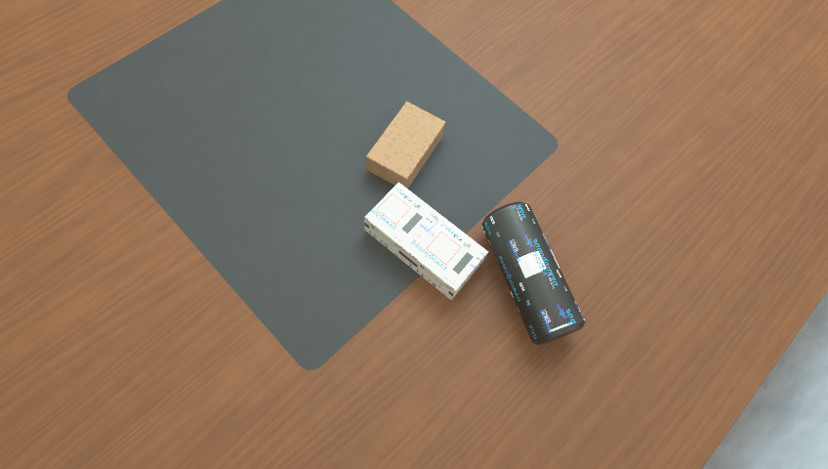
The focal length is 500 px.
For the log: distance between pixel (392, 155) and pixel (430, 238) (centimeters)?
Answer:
10
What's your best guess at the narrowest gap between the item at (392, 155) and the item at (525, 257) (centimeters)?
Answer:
9
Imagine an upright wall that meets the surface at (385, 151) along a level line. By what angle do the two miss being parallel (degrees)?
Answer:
90
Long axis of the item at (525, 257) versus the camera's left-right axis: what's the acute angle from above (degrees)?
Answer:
70
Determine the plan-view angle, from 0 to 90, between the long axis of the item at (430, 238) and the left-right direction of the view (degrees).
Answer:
40
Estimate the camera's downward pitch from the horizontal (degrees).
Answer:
67
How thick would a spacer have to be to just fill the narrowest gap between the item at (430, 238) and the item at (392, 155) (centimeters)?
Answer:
1
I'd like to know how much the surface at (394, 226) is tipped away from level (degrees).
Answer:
0
